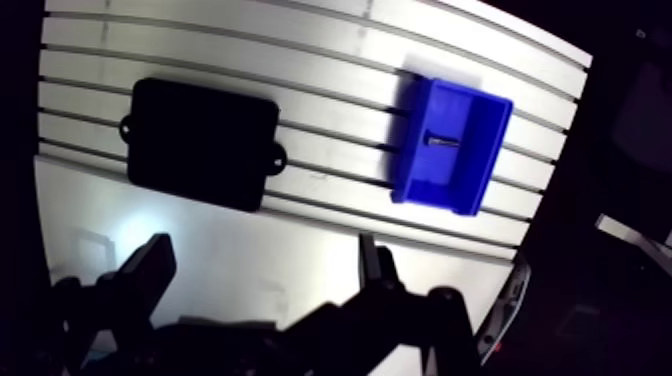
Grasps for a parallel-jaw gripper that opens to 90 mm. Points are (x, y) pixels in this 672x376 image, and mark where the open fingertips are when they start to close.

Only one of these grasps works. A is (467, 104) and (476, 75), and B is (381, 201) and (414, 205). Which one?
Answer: A

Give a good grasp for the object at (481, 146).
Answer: [[392, 126], [432, 146]]

